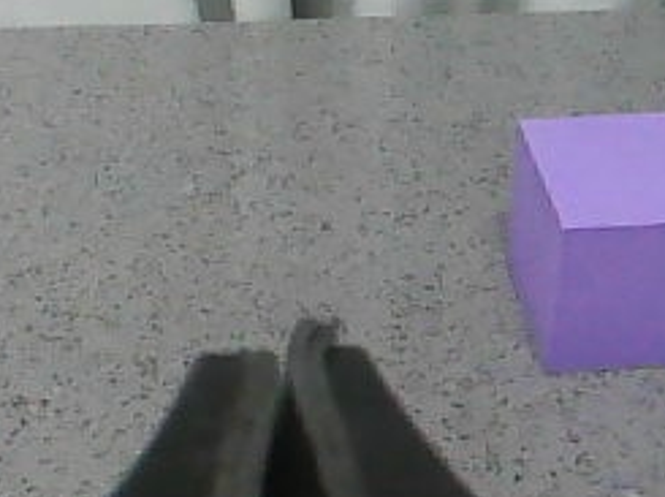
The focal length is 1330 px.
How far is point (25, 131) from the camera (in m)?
0.554
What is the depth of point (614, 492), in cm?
38.5
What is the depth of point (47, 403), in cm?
42.4
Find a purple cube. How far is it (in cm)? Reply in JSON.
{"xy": [633, 210], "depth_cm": 40.0}
